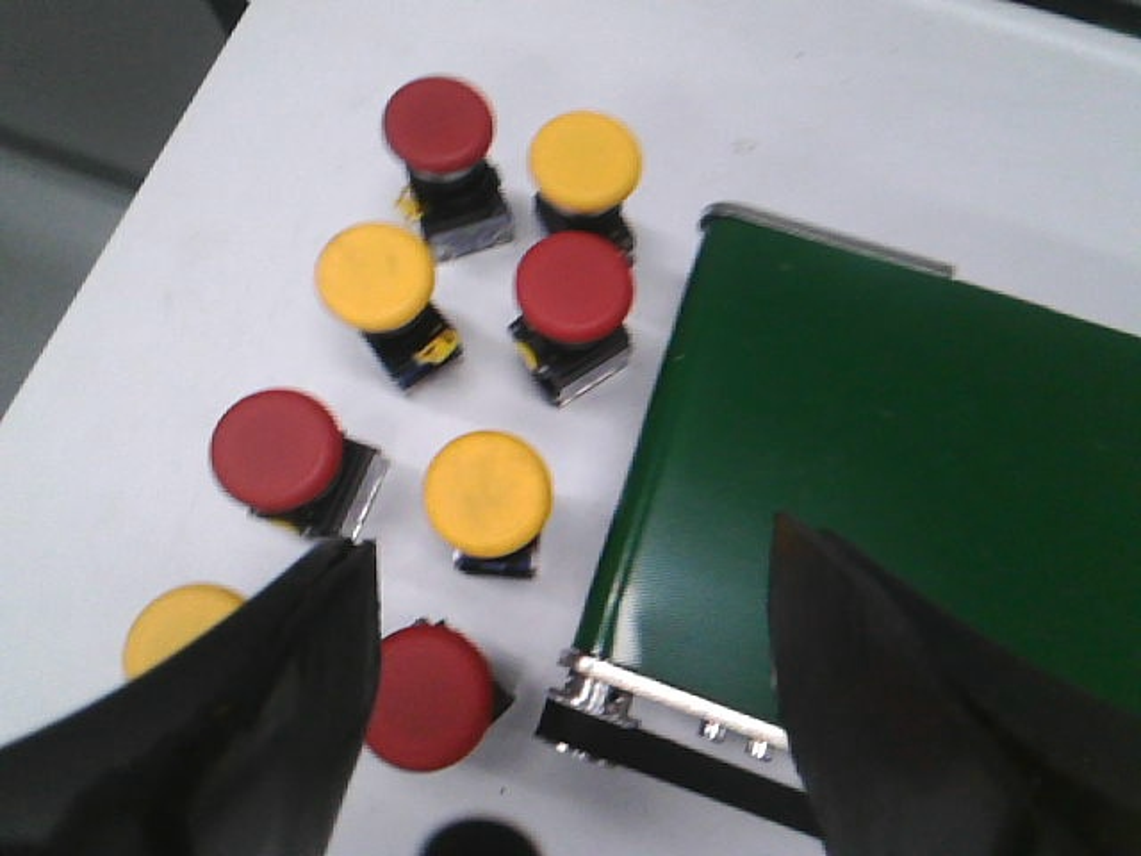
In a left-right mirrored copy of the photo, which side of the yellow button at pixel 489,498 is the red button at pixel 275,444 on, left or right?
right
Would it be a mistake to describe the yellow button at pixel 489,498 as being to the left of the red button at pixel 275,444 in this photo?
yes
